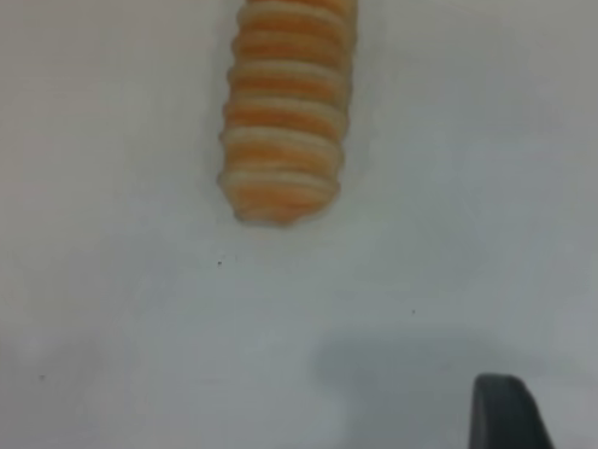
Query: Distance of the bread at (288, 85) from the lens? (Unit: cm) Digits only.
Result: 36.4
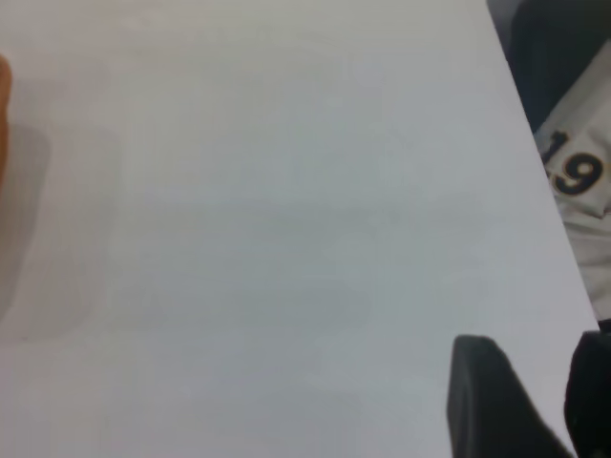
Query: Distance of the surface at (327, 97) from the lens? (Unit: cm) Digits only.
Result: 56.8
